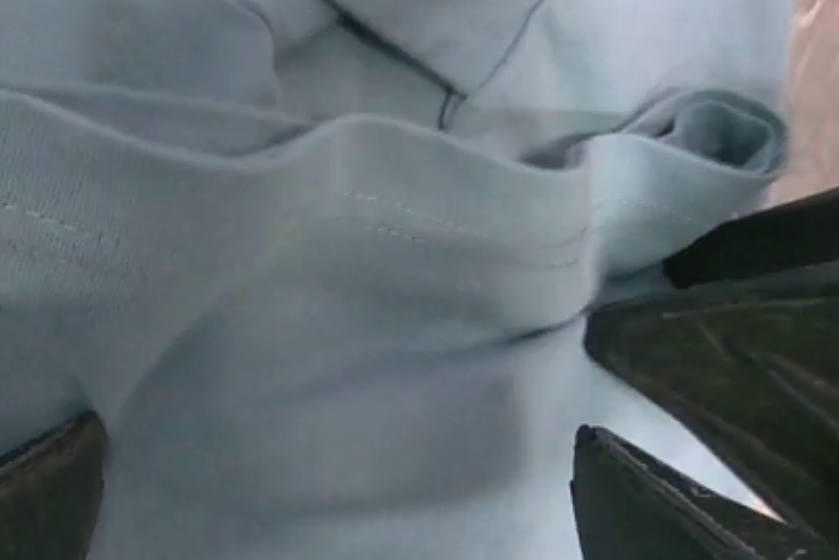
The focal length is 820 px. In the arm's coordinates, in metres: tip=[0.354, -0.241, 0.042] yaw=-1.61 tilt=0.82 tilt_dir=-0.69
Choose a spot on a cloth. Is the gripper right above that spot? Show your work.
Cloth: pixel (250, 147)
Going straight down, the gripper lands at: (294, 415)
Offset right in the picture ≈ -0.010 m
Offset up in the picture ≈ 0.052 m
Picture right, in the arm's axes = (cos(yaw), sin(yaw)) = (cos(-1.61), sin(-1.61)) = (-0.039, -0.999)
Picture up, in the arm's axes = (-sin(yaw), cos(yaw)) = (0.999, -0.039)
Move = offset right × picture right + offset up × picture up = -0.010 × (-0.039, -0.999) + 0.052 × (0.999, -0.039) = (0.052, 0.008) m
Goal = tip + move = (0.354, -0.241) + (0.052, 0.008) = (0.406, -0.233) m
Length of the move = √(0.052² + 0.008²) = 0.053 m
Lined up (within 0.02 m)? 0.053 ≥ 0.02, so no
